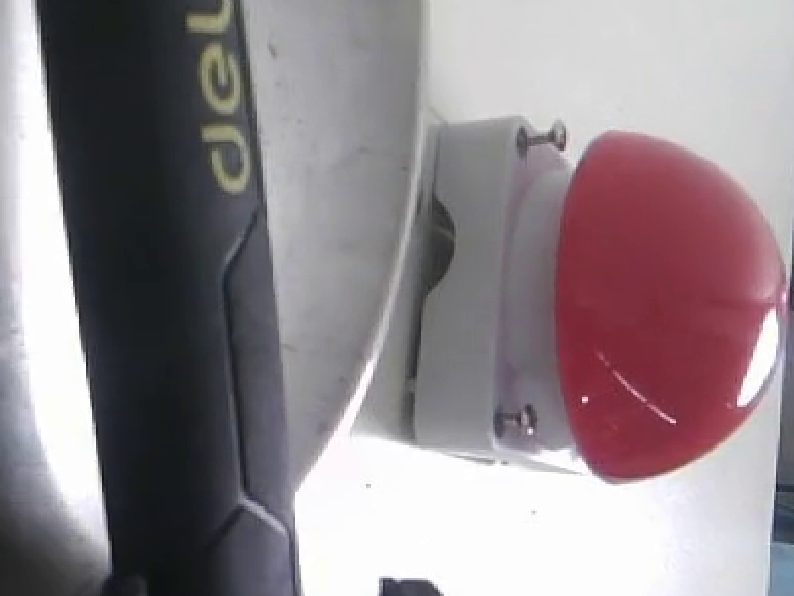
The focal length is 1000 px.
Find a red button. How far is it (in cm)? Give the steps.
Position in the image: (672, 279)
Edges: (671, 145), (671, 468)
Span in the image = 468 − 145 = 323 px
Real span ≈ 8.0 cm
Distance from the camera = focal length × real span / span in the image = 1000 × 8.0 / 323 = 24.8 cm
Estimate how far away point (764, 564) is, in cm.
80.4
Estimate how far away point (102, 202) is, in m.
0.116
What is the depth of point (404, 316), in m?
0.247
